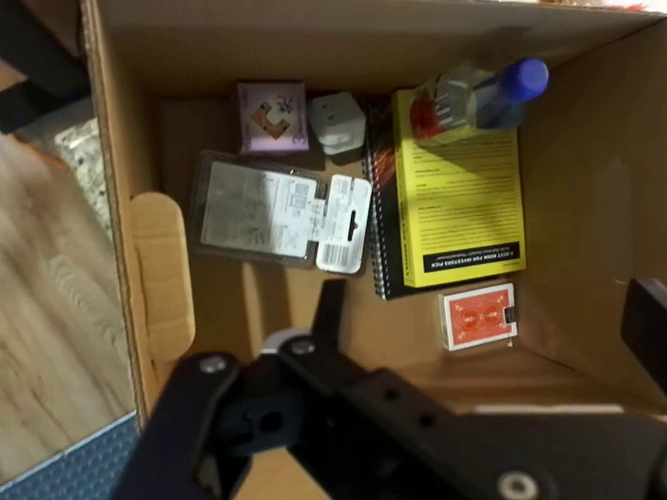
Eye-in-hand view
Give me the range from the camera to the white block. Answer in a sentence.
The camera depth at the white block is 496 mm.
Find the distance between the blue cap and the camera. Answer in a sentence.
The blue cap lies at roughly 372 mm from the camera.
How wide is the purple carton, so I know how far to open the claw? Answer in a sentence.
Side to side, the width of the purple carton is about 59 mm.
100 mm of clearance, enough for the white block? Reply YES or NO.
YES
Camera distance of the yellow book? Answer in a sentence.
From the lens, the yellow book is about 562 mm away.
